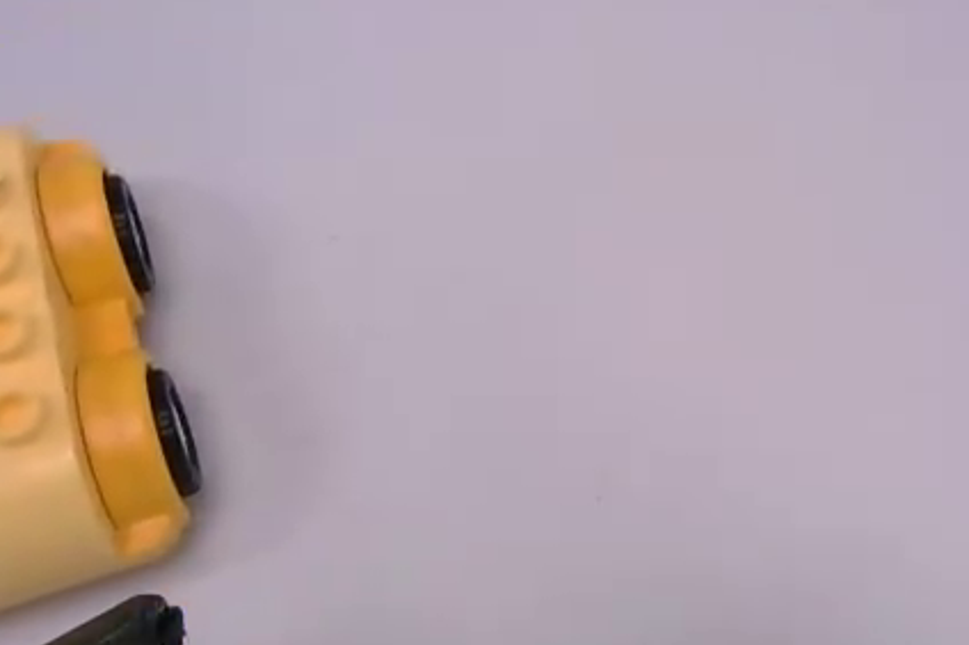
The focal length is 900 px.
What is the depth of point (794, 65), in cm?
28.3
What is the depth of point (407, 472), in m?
0.20
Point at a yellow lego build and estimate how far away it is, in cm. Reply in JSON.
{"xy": [42, 474], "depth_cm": 15.0}
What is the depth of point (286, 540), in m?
0.19
